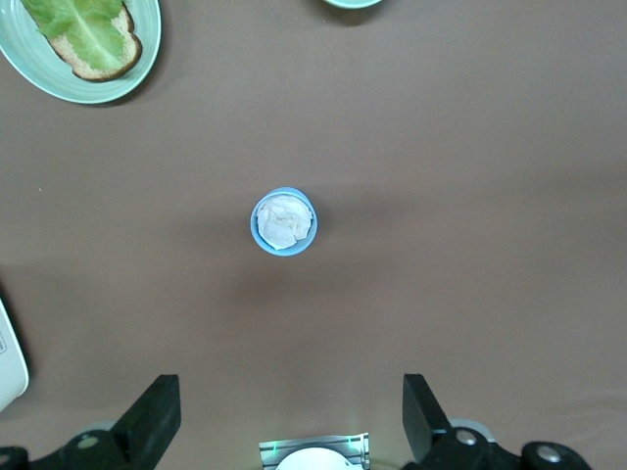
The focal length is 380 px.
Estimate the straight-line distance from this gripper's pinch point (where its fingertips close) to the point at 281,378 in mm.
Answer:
501

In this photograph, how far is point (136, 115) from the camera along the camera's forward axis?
504mm

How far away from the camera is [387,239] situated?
0.571m

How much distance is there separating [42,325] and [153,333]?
16.9cm

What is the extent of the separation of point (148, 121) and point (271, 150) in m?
0.169

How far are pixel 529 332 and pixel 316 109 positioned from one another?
1.638ft

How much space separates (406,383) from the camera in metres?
0.144

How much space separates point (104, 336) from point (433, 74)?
62.5 cm

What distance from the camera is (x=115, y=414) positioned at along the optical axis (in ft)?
2.100

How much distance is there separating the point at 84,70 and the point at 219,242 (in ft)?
0.903

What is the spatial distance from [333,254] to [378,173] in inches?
5.33

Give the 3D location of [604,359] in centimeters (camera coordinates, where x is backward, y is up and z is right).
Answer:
(-65.2, -20.9, 49.9)

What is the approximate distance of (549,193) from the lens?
1.842 ft

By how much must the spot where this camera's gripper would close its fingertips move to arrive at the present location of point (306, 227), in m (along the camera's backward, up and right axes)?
(-0.319, 0.077, -0.003)

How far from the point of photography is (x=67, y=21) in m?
0.440

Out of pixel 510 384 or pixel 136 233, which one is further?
pixel 510 384

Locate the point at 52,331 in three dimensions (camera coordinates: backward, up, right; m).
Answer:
(-0.590, -0.145, -0.414)

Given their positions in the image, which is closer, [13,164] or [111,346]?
[13,164]

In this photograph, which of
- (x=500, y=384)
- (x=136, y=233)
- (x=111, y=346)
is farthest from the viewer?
(x=500, y=384)

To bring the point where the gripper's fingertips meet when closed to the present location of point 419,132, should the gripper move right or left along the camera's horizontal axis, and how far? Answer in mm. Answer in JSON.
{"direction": "right", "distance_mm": 154}

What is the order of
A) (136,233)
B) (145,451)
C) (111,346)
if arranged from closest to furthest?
(145,451) → (136,233) → (111,346)

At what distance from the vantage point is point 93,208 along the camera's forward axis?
1.762ft

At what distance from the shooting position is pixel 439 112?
1.707 feet

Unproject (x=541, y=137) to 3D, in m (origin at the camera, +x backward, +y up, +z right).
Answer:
(-0.537, 0.145, 0.320)

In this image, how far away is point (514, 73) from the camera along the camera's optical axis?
511 mm

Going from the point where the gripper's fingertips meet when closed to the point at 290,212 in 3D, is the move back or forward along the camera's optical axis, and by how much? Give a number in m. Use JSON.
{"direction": "forward", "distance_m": 0.310}
